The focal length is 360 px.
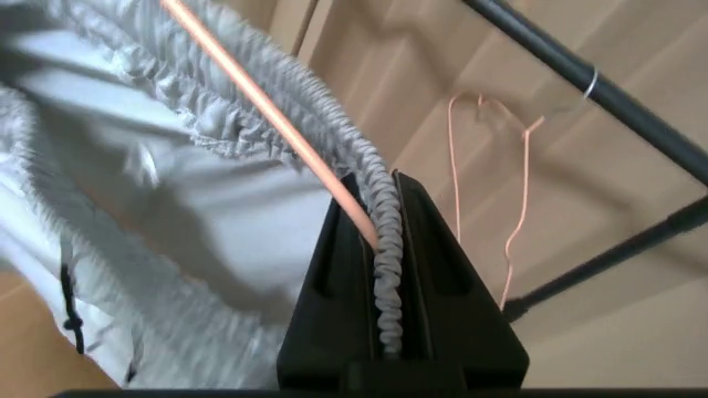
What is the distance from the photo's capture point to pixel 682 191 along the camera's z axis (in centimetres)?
53.6

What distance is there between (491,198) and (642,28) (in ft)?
1.099

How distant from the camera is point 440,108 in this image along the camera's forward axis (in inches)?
24.61

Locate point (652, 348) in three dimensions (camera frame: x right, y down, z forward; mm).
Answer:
(616, 306, 728)

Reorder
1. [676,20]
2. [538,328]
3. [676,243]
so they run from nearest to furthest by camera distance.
[676,20] → [676,243] → [538,328]

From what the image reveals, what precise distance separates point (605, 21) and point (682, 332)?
0.609 m

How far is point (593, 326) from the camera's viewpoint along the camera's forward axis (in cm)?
75.9

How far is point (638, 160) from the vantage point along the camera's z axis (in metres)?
0.536

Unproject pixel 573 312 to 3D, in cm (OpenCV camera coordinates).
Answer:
(47.1, 23.9, 75.6)

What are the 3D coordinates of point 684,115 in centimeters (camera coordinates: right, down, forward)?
(44.7, -11.4, 47.7)

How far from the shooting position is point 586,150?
564 mm

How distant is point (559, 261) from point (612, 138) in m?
0.268

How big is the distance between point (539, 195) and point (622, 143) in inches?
5.96

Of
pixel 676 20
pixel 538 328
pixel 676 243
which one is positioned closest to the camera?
pixel 676 20

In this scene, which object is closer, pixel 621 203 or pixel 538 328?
pixel 621 203

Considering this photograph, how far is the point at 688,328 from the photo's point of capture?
0.667 metres

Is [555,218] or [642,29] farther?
[555,218]

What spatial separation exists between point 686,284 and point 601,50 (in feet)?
1.477

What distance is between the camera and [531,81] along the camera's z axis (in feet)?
1.795

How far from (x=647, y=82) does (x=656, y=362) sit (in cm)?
61.7

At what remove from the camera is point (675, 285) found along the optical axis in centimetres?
62.9

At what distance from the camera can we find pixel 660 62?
1.496ft

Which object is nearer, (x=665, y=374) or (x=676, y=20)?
(x=676, y=20)
